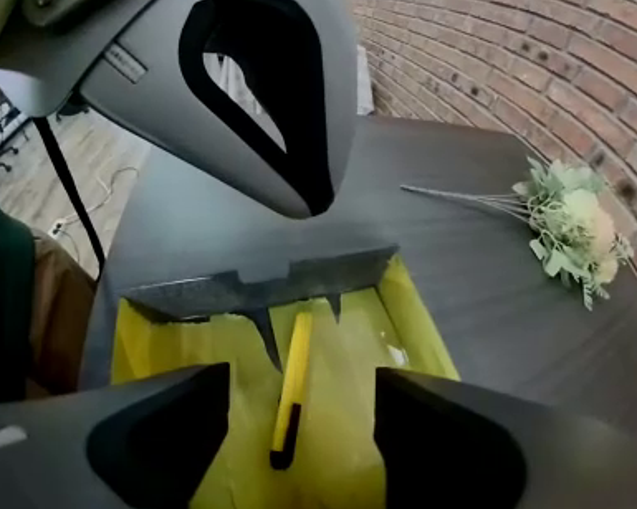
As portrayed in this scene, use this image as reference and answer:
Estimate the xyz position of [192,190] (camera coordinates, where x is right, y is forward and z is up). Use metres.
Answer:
(-0.150, 0.274, 0.076)

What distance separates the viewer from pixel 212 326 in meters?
0.180

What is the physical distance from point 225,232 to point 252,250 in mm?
37

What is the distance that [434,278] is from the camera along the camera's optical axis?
23.5 centimetres

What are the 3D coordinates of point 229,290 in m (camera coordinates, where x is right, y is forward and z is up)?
(-0.061, 0.165, -0.025)

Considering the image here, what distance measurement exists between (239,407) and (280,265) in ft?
0.402

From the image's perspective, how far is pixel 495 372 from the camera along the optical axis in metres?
0.183

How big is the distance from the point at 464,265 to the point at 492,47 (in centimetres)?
75.6

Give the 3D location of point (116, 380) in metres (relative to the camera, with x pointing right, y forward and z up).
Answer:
(-0.114, 0.110, -0.073)

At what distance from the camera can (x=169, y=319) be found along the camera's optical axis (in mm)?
171

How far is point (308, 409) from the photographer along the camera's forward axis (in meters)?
0.153

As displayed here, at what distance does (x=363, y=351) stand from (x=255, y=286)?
93 millimetres

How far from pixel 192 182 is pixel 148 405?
0.976ft

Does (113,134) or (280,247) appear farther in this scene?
(113,134)

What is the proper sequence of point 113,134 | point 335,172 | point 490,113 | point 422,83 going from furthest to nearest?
1. point 113,134
2. point 422,83
3. point 490,113
4. point 335,172

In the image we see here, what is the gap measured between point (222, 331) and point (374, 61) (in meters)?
1.517

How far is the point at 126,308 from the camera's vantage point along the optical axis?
0.139 m

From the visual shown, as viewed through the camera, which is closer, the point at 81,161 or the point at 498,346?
the point at 498,346

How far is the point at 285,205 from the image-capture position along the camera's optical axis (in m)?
0.118

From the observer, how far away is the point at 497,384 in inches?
6.93

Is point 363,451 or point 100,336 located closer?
point 363,451

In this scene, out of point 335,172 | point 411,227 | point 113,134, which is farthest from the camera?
point 113,134

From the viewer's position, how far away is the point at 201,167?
0.098 metres
